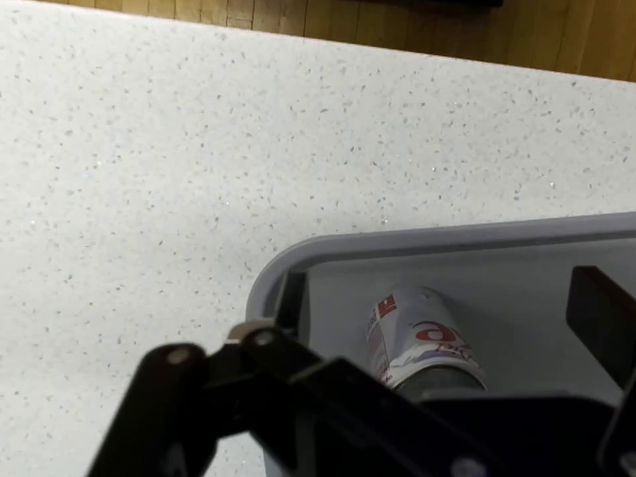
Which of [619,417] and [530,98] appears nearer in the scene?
[619,417]

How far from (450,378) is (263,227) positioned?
0.505 feet

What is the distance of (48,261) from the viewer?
1.067 ft

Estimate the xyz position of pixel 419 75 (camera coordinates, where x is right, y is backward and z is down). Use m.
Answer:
(0.061, -0.286, -0.098)

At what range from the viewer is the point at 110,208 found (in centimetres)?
31.5

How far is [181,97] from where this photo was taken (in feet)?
0.973

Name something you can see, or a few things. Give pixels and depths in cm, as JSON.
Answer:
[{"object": "can", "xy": [417, 330], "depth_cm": 24.4}]

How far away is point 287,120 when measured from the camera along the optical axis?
296 mm

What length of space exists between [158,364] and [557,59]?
1.209 m

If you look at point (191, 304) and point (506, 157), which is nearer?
point (506, 157)

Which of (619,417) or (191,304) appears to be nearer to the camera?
(619,417)

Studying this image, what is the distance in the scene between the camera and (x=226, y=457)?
35.5 centimetres

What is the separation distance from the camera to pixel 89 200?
0.314m

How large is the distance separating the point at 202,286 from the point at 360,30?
93.9cm

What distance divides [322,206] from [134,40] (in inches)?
5.81

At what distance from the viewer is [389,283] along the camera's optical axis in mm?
315

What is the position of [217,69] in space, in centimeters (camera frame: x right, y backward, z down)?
(-6.0, -29.2, -10.1)

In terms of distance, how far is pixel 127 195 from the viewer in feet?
1.025
